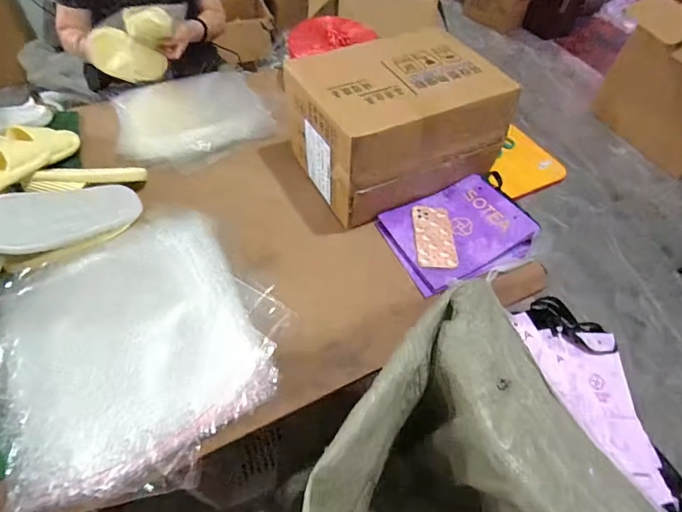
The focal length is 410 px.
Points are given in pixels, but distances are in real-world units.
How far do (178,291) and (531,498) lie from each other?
621 mm

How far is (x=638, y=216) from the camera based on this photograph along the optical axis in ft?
5.886

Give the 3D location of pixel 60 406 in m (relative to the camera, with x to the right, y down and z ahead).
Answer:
(-0.402, 0.215, 0.605)

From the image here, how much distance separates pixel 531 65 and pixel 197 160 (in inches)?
80.88

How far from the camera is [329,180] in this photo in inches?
33.14

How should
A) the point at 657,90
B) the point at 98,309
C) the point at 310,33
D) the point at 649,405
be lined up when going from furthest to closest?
the point at 657,90 → the point at 649,405 → the point at 310,33 → the point at 98,309

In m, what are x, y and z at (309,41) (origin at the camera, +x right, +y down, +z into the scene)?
(-0.082, -0.560, 1.079)

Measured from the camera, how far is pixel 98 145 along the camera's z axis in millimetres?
1023

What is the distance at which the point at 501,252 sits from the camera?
2.640ft

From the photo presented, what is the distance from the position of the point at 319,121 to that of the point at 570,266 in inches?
44.16

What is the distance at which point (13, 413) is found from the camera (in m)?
0.595

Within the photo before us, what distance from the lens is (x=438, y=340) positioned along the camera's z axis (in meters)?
0.678

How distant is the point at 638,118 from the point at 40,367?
7.797ft

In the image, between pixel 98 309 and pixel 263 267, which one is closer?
pixel 98 309

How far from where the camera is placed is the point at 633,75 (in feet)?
5.987

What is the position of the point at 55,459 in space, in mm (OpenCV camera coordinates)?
(-380, 271, 560)

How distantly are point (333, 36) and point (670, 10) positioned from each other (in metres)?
1.595

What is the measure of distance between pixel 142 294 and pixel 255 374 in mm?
251

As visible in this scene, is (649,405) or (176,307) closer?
(176,307)

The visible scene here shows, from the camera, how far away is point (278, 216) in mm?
873

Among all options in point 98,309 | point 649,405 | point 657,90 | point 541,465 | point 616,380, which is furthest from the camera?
point 657,90

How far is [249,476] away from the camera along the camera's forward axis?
1.124m
